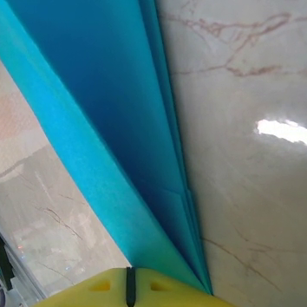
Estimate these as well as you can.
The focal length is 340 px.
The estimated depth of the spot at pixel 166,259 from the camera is 3 in.
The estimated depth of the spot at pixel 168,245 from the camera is 3 in.
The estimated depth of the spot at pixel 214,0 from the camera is 2 in.
